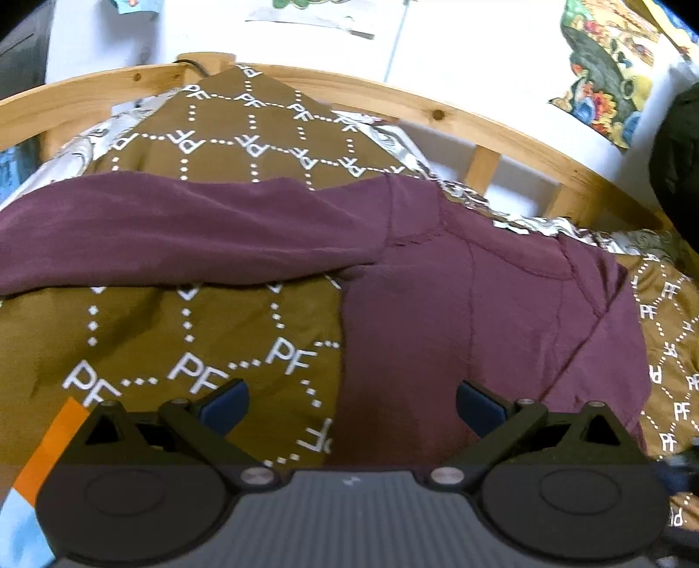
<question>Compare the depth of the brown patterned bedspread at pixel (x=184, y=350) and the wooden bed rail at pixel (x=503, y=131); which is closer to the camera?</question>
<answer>brown patterned bedspread</answer>
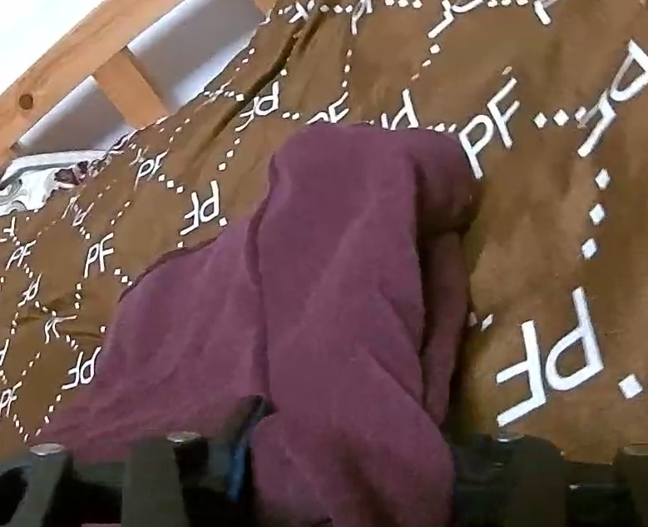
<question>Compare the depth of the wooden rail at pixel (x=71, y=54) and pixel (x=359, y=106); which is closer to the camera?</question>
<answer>pixel (x=359, y=106)</answer>
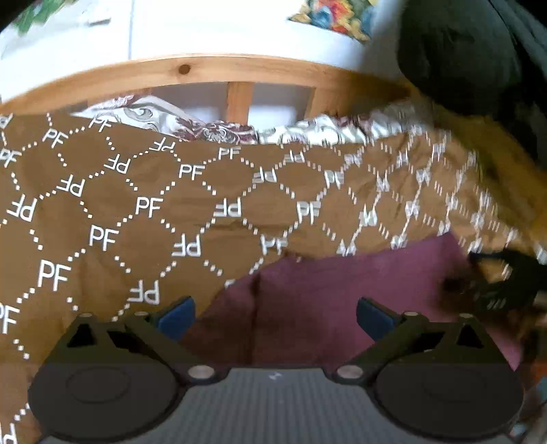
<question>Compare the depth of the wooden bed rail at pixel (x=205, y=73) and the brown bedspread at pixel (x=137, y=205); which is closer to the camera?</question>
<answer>brown bedspread</answer>
